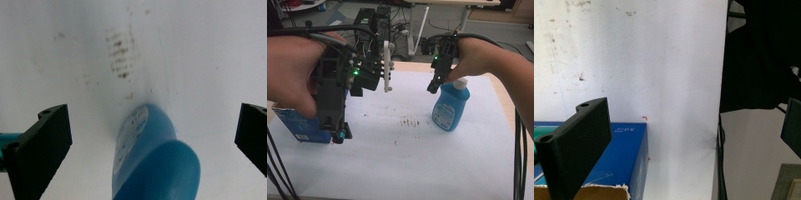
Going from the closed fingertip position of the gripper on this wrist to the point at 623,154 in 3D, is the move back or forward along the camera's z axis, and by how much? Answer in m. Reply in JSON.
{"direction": "forward", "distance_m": 0.147}

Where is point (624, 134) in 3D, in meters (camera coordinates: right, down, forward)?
(-0.072, 0.058, 0.310)

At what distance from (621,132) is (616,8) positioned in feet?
0.67

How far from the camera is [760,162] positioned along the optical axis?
100.7 centimetres

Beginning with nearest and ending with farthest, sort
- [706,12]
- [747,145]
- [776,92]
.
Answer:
[706,12], [776,92], [747,145]

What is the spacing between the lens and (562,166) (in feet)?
0.21

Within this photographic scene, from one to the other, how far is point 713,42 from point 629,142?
0.712ft

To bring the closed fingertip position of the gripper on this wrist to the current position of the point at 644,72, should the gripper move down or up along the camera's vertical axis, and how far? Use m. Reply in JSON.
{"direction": "up", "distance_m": 0.056}

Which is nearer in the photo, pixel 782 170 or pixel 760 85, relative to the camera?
pixel 760 85

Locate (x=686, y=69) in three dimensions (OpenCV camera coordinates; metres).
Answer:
(0.034, -0.054, 0.321)

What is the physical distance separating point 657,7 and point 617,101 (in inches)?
6.97

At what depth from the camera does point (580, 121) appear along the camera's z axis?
0.07m

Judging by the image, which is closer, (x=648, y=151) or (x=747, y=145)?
(x=648, y=151)

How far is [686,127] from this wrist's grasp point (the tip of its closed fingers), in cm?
24.9

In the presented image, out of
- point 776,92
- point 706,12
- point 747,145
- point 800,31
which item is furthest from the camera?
point 747,145

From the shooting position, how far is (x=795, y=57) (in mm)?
332

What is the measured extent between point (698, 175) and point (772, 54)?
0.30m

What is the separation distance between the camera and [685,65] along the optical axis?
1.045 ft

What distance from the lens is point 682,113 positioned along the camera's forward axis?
34.6 cm

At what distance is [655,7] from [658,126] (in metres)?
0.21

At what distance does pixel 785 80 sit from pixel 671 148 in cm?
27.7

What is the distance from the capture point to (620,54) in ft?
1.04

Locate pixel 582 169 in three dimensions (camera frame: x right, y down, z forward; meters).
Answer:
(-0.035, 0.029, 0.076)

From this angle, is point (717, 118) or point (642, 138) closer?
point (642, 138)

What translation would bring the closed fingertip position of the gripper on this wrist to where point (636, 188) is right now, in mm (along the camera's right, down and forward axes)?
(-60, 114, 135)

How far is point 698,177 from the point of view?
0.39m

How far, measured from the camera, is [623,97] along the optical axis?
1.113ft
